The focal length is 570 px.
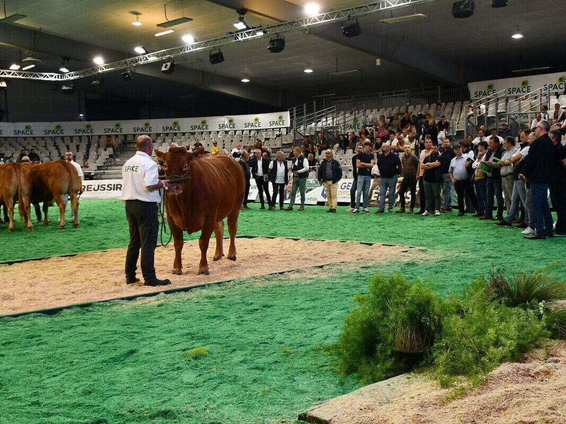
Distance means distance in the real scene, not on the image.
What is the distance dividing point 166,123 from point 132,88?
504 cm

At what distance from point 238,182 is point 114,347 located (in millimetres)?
4874

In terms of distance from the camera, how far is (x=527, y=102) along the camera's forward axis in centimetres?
2460

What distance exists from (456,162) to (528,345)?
11.9m

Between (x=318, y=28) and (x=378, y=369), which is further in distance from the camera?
(x=318, y=28)

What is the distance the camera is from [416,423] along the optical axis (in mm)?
2663

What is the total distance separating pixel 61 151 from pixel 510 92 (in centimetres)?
2792

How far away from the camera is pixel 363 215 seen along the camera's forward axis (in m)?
15.8

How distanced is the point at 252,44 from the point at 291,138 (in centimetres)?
681

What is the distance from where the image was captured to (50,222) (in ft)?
51.7

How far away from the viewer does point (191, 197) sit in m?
7.66

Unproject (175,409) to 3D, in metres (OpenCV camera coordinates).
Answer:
(-0.61, 1.11, 3.21)

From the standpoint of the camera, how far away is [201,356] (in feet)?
13.7

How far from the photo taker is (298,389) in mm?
3456

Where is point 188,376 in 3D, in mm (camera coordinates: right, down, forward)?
(-622, 1082, 3757)

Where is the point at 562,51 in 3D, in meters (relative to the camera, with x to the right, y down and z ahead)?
(14.52, -8.34, 29.12)

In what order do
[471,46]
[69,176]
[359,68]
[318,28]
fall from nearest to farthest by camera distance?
1. [69,176]
2. [318,28]
3. [471,46]
4. [359,68]

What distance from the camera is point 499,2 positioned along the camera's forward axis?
17014 millimetres

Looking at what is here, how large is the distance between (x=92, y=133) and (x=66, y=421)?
38719 millimetres

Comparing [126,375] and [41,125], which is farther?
[41,125]

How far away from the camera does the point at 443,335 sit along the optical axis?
11.6 feet

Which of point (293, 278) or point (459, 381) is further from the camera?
point (293, 278)

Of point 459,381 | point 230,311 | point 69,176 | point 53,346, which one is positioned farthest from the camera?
point 69,176
